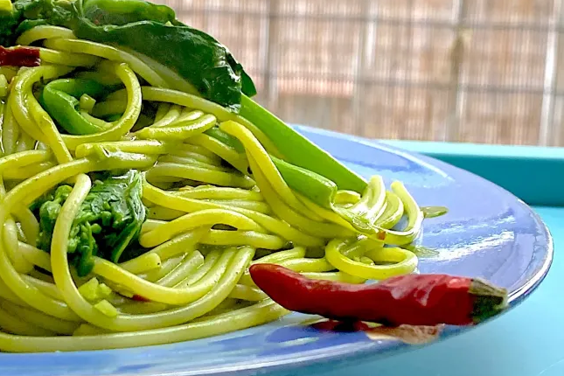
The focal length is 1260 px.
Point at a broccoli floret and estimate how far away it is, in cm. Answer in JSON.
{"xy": [14, 9], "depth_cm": 27.4}
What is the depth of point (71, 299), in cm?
22.5
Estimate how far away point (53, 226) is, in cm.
23.1
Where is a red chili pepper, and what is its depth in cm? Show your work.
Location: (384, 296)
Opposite edges: (256, 284), (504, 305)
Size in pixels = √((504 - 256)² + (305 - 284)²) = 249 px
Physical size ≈ 4.2 cm
Distance = focal length × physical size / size in pixels = 1260 × 4.2 / 249 = 21.3 cm
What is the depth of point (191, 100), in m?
0.269
